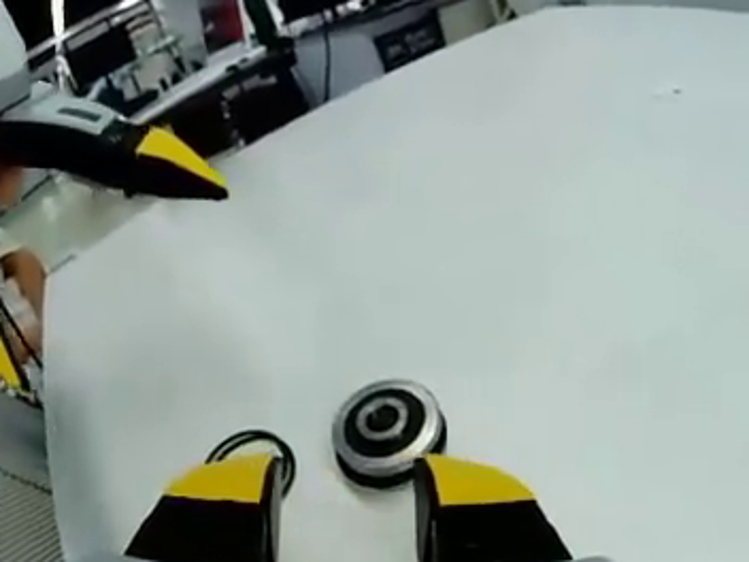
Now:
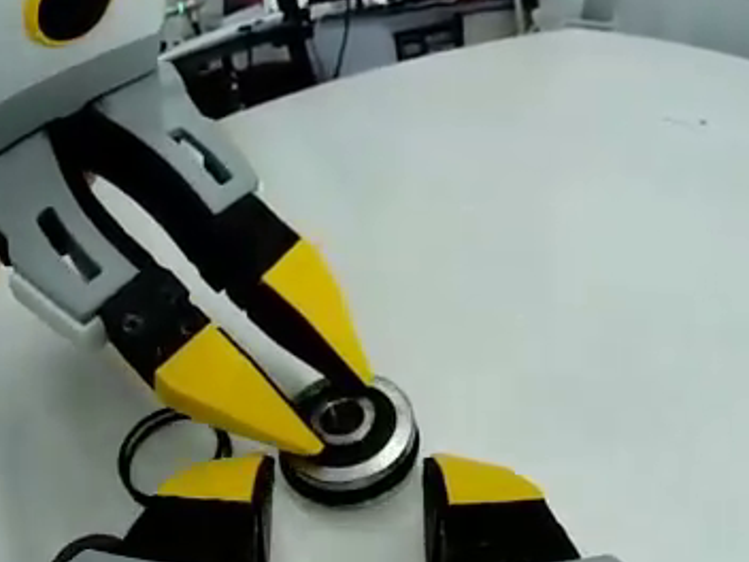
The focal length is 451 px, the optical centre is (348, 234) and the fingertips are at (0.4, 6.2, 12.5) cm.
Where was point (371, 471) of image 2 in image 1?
[407, 457]
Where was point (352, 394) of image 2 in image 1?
[386, 397]
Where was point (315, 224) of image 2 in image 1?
[329, 246]
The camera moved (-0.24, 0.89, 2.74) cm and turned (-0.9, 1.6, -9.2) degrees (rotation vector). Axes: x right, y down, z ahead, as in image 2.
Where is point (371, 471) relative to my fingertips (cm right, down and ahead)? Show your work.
Same point in image 1: (407, 457)
Lens distortion: too large to triangulate
Estimated depth ≈ 11.0 cm
Right of the camera ≈ 0.6 cm
Down from the camera ≈ 6.4 cm
From the fingertips = (right, down, depth) - fingertips = (0.6, 6.4, 11.0) - (0.4, 6.2, 12.5) = (0.2, 0.2, -1.5) cm
Is that point where the fingertips would close? yes
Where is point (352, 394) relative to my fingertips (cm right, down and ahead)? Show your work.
Same point in image 1: (386, 397)
Lens distortion: small
Without the rotation = (386, 397) rotated by (0.9, -1.6, 9.2) degrees = (347, 392)
Shift in x = 347 - 352 = -5 px, too small to triangulate
Estimated depth ≈ 13.1 cm
Right of the camera ≈ 0.1 cm
Down from the camera ≈ 4.9 cm
From the fingertips = (right, down, depth) - fingertips = (0.1, 4.9, 13.1) - (0.4, 6.2, 12.5) = (-0.3, -1.3, 0.6) cm
Is that point where the fingertips would close? maybe
